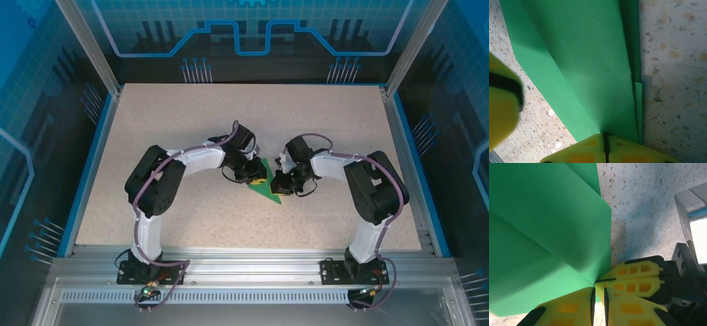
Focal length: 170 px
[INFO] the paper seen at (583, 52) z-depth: 0.075 m
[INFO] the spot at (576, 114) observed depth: 0.101 m
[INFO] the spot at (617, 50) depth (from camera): 0.064 m
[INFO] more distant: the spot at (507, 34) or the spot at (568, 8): the spot at (507, 34)
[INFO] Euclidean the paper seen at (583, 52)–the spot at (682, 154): 0.059 m
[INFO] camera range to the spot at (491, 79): 0.065 m
